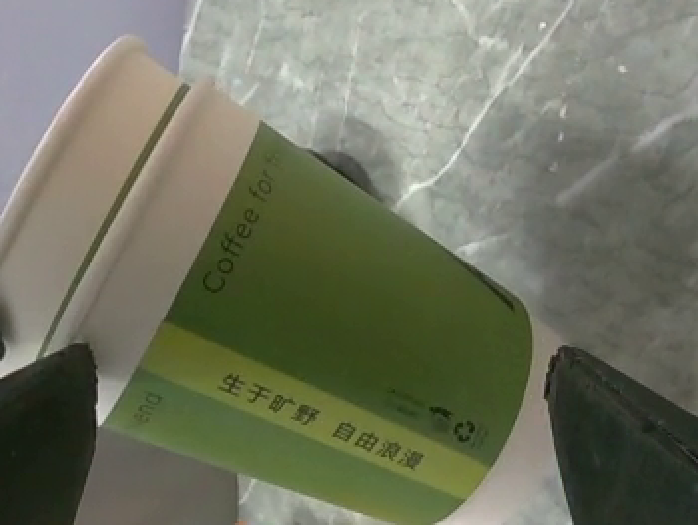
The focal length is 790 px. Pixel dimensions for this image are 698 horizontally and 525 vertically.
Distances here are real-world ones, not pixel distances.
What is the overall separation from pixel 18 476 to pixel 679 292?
158 mm

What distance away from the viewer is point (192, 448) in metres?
0.166

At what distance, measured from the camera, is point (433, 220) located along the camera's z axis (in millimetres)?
280

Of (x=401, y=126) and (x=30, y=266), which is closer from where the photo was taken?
(x=30, y=266)

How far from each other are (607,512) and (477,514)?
7.3cm

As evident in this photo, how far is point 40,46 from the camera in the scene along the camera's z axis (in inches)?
18.21

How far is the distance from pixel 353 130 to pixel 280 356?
0.595 feet

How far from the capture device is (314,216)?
0.158 m

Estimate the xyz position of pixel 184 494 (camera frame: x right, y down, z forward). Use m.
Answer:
(-0.087, 0.123, 0.417)

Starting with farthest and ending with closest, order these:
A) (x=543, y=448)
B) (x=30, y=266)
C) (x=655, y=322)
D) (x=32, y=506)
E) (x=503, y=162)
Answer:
(x=503, y=162)
(x=655, y=322)
(x=543, y=448)
(x=30, y=266)
(x=32, y=506)

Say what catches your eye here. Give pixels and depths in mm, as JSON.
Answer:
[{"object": "lidless green cup", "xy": [359, 326], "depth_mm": 158}]

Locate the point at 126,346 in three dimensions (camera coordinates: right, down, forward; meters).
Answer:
(-0.041, 0.015, 0.145)

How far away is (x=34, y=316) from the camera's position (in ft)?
0.468

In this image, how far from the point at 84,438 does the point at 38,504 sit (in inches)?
0.79

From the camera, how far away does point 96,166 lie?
0.459ft

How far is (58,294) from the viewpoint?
14.1 centimetres

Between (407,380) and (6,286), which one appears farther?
(407,380)

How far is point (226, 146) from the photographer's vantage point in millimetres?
151
